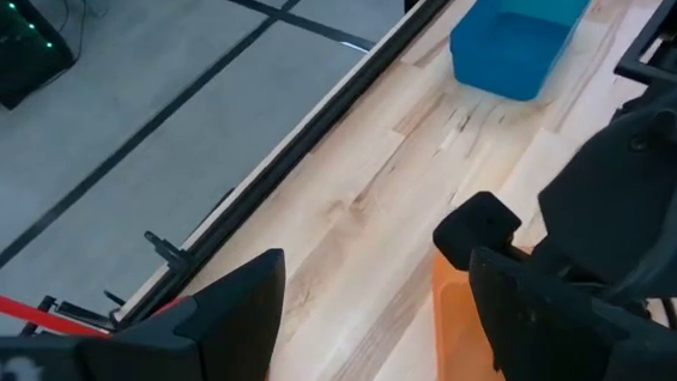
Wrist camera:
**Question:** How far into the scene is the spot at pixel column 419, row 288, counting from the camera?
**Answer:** around 15.3 in

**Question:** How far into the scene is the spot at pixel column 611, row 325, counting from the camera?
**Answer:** around 2.4 in

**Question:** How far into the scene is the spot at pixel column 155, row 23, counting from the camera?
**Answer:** around 95.3 in

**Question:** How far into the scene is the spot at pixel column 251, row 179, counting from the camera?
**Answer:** around 19.3 in

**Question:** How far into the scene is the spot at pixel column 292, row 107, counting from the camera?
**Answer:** around 70.7 in

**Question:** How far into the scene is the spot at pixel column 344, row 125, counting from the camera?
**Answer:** around 20.7 in

